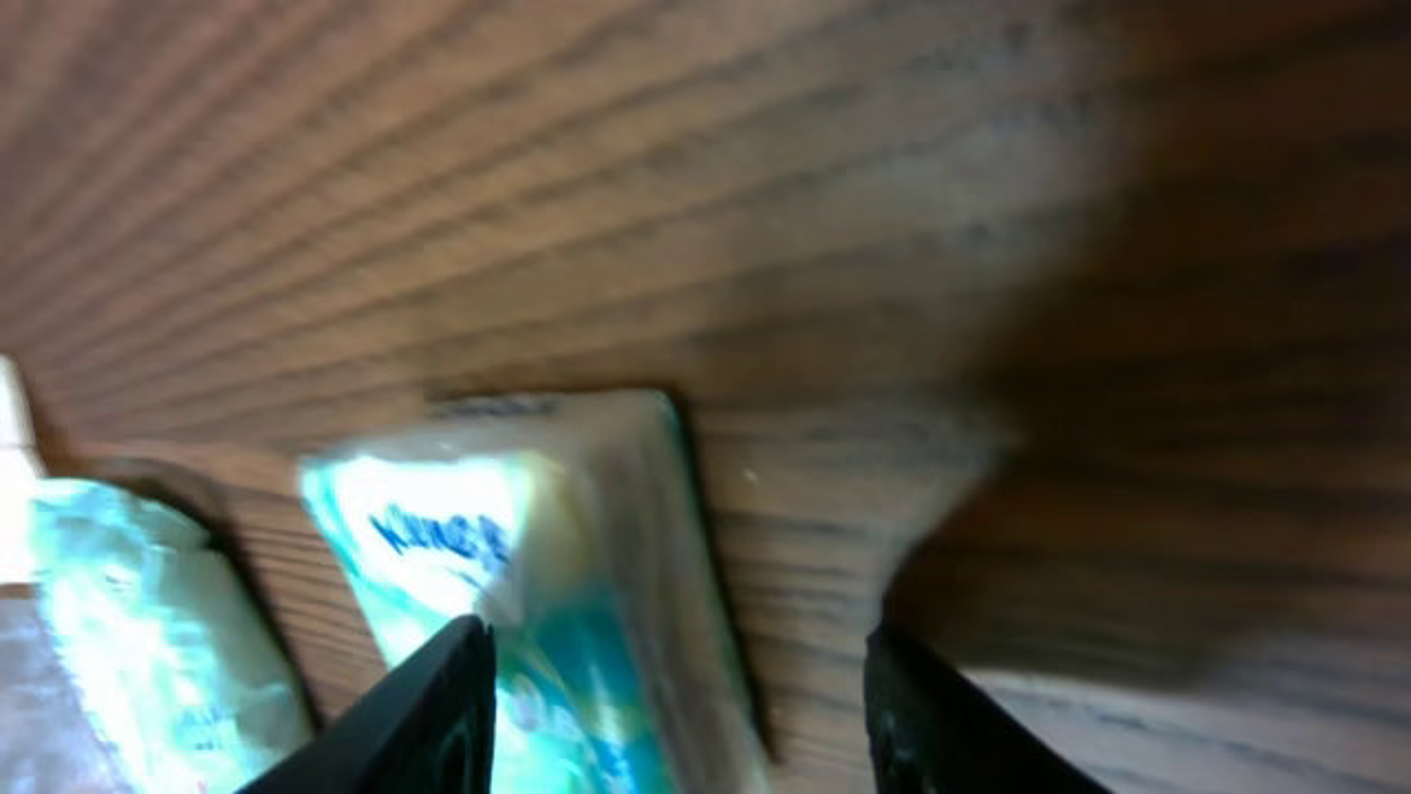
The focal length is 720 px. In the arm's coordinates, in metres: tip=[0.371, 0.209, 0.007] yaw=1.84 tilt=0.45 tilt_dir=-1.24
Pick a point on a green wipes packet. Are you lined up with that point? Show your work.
Green wipes packet: at (508, 514)
Spot straight below the gripper: (700, 650)
Gap right in the image ≈ -0.021 m
Gap up in the image ≈ 0.023 m
Image right, in the arm's axes = (cos(yaw), sin(yaw)) = (cos(1.84), sin(1.84)) = (-0.266, 0.964)
Image up, in the arm's axes = (-sin(yaw), cos(yaw)) = (-0.964, -0.266)
Move = gap right · image right + gap up · image up = -0.021 · (-0.266, 0.964) + 0.023 · (-0.964, -0.266) = (-0.017, -0.026) m
Target = tip + move = (0.371, 0.209) + (-0.017, -0.026) = (0.354, 0.183) m
Distance to move = √((-0.017)² + (-0.026)²) = 0.031 m
Lined up (within 0.02 m)? 0.031 ≥ 0.02, so no
